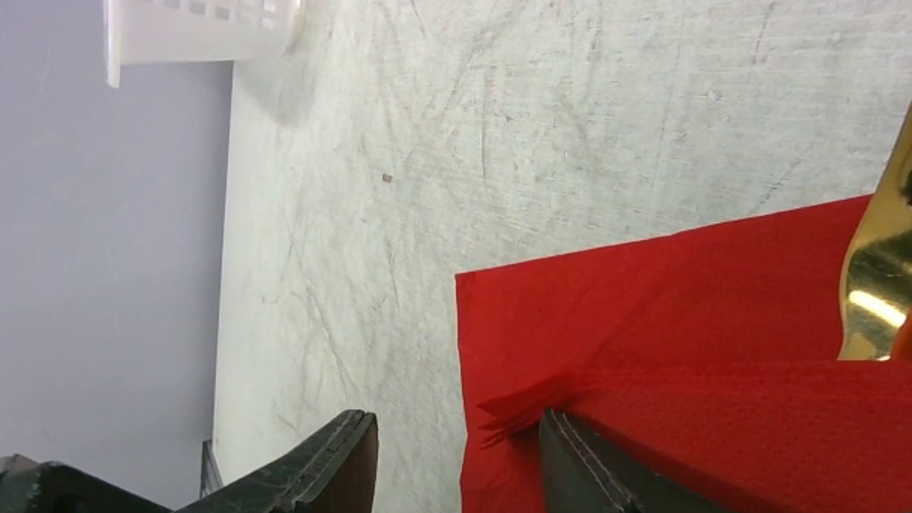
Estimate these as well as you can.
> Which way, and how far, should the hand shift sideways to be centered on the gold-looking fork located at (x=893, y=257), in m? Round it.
0.07 meters right
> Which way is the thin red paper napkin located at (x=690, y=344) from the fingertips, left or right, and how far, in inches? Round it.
2 inches right
